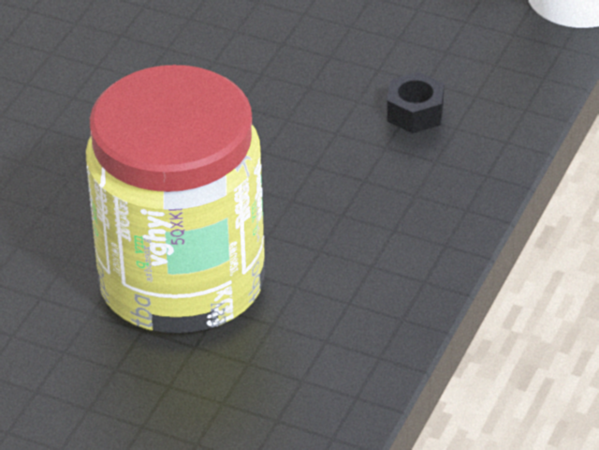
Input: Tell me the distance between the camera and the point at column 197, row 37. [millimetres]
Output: 1287mm or so.
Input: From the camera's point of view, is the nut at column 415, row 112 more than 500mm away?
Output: Yes.
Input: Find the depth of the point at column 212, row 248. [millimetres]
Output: That's 1102mm.
